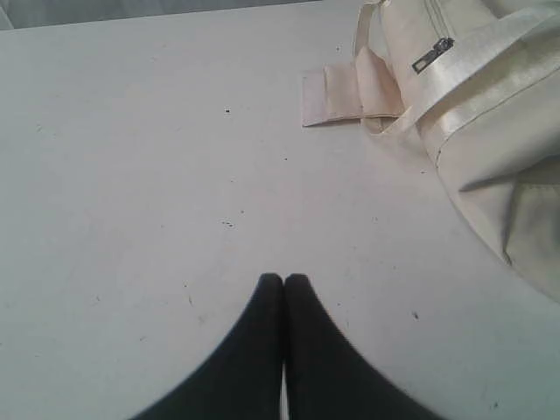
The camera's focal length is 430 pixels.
Seen from the camera, the surface at <18, 298> lies further off than the surface at <323, 339> by about 202 millimetres.
The vector from the surface at <416, 220> to the surface at <18, 298> has a length of 274 millimetres.
Seen from the camera, the surface at <17, 360> lies at a depth of 251 millimetres.
The surface at <416, 220> sits deeper in the scene than the surface at <254, 397>, by 245 millimetres.
